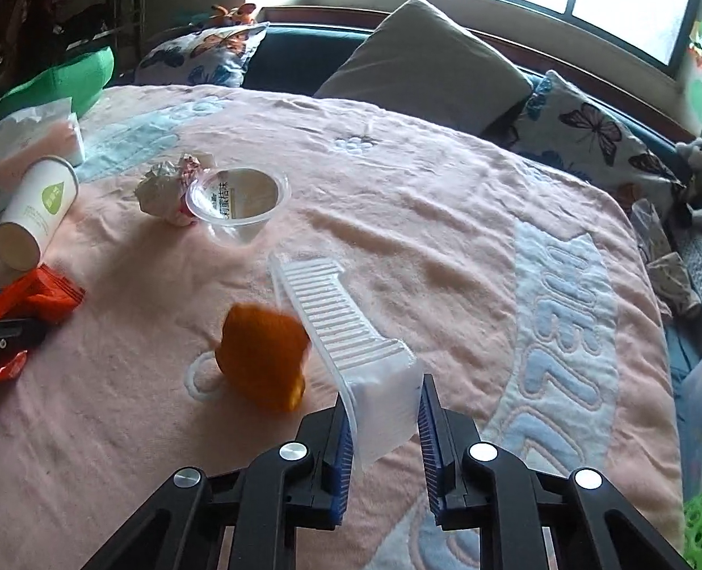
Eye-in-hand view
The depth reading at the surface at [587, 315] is 207 mm.
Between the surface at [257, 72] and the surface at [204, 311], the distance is 1241 mm.
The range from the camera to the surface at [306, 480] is 69 mm.
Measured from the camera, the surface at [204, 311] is 183 mm away.
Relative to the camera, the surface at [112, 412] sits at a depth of 135 mm.
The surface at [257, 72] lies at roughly 1093 mm from the camera.
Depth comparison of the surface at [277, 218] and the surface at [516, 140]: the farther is the surface at [516, 140].
